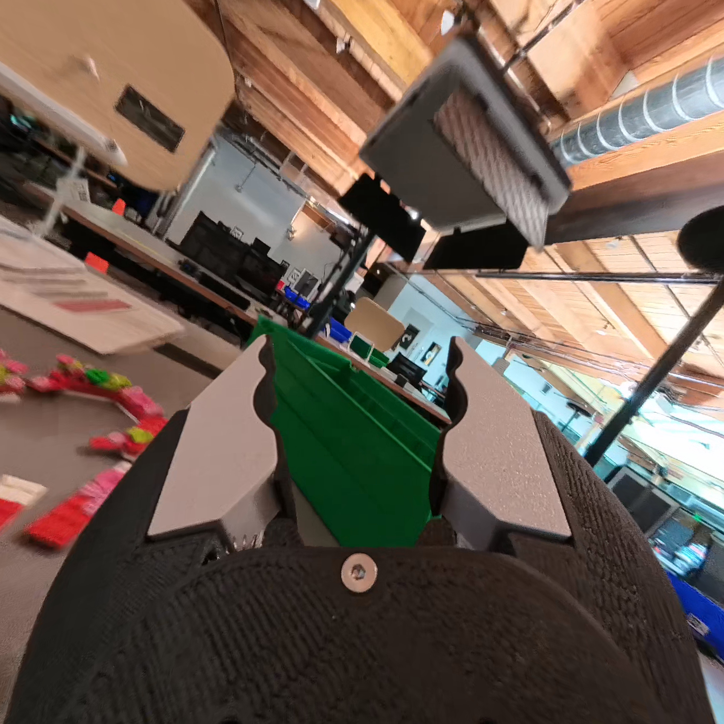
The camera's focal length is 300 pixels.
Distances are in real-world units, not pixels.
As the crow flies, point 652,380 to point 543,475 is 1.34 m.
A straight line from point 560,67 to point 10,140 would be 4.65 m long.
In the real scene, point 132,178 and point 24,644 are separated by 0.48 m, point to point.
From the viewpoint of this photo, point 652,380 is 1.03 m away.
The range from the camera to point 543,475 is 0.07 m.
The distance from the camera to point 10,140 is 2.83 m.
From the lens, point 132,178 is about 0.40 m away.
The z-distance from the camera to point 560,67 is 2.00 m.
